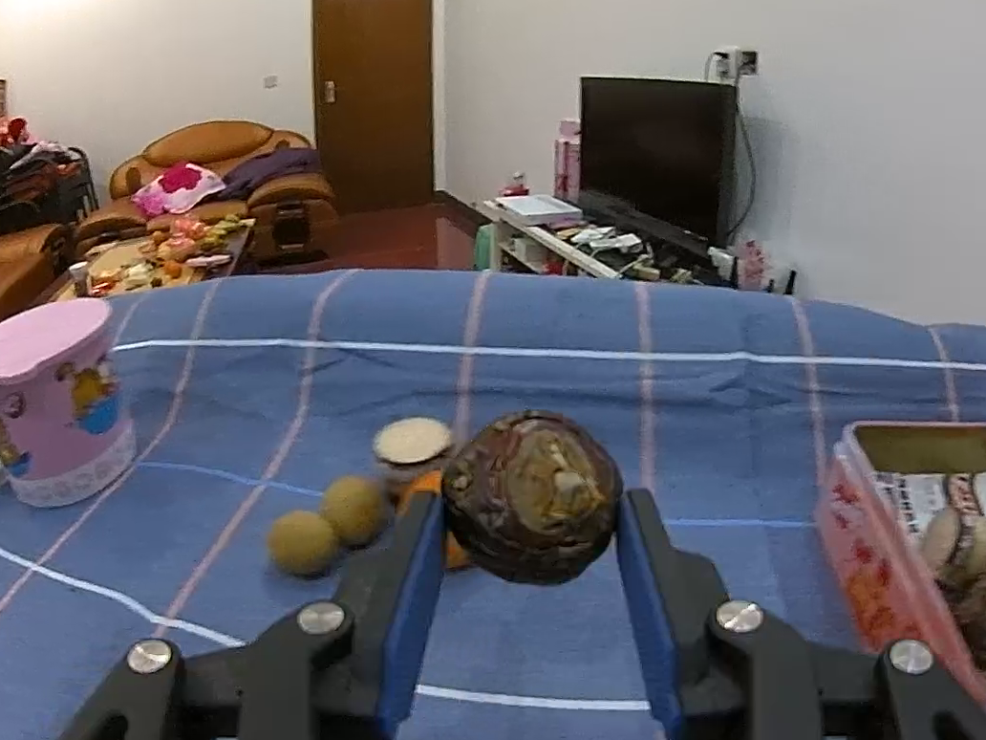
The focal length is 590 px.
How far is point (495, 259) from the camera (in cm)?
248.0
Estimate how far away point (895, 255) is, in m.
1.124
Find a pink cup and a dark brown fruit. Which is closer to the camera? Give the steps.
Pink cup: pixel (40, 380), depth ≈ 20.1 cm
Dark brown fruit: pixel (534, 492), depth ≈ 11.2 cm
Comparison: 11.2 < 20.1
Answer: dark brown fruit
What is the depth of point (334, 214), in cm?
307.1
